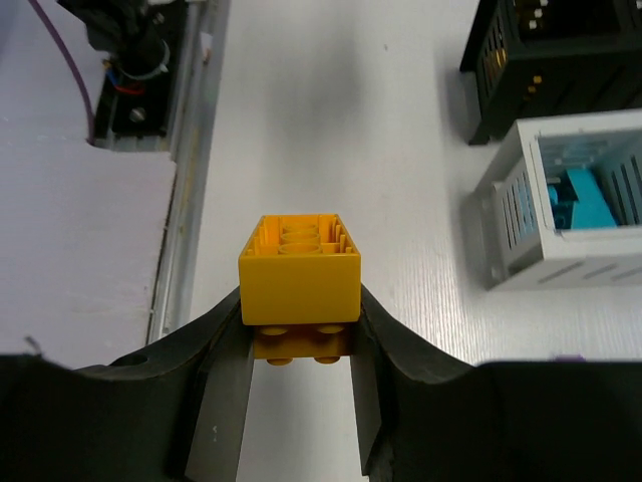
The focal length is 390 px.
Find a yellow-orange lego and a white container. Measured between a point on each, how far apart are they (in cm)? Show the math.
Yellow-orange lego: at (299, 261), depth ≈ 10.2 cm
White container: at (534, 255), depth ≈ 28.0 cm
Gap in the image plane ≈ 15.9 cm
Depth gap = 28.0 − 10.2 = 17.8 cm
Straight-line distance = √(gap in the image plane² + depth gap²) = √(15.9² + 17.8²) = 23.9 cm
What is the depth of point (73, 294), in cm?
42.7
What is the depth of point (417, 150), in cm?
43.6
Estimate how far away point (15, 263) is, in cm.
44.6
